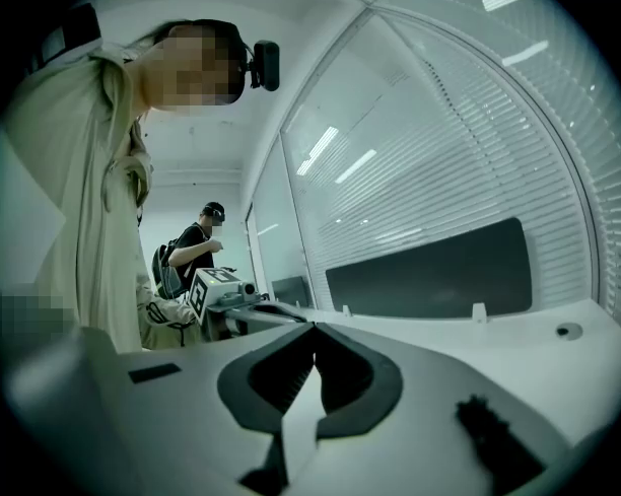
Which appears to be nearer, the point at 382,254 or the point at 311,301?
the point at 382,254

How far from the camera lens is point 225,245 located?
8.020 feet

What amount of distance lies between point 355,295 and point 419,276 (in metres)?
0.280

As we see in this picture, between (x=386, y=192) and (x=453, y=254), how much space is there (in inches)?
11.43

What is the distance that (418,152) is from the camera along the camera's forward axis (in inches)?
14.52

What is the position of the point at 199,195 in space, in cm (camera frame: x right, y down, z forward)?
(-210.5, -98.4, 245.7)

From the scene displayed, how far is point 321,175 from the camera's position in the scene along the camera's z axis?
0.759 metres

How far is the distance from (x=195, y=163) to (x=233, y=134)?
3.225 ft

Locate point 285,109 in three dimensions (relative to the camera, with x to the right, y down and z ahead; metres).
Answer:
(-0.222, -1.188, 1.031)

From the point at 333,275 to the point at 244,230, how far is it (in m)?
2.329

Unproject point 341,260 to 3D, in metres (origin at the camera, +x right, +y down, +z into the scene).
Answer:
(0.141, 0.056, 0.689)

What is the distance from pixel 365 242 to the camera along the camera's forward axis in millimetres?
570

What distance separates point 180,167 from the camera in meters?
2.217

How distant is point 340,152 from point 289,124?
2.438 ft

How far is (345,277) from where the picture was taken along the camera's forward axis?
64.7 centimetres

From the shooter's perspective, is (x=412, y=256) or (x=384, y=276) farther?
(x=384, y=276)

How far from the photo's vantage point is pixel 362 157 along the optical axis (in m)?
0.536

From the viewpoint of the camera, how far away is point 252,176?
194.6 cm

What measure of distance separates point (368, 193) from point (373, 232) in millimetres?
151

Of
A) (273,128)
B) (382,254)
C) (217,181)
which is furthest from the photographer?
(217,181)

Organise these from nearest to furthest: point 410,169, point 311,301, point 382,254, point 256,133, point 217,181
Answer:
point 410,169, point 382,254, point 311,301, point 256,133, point 217,181

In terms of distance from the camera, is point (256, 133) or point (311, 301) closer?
point (311, 301)

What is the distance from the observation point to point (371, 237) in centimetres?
54.5
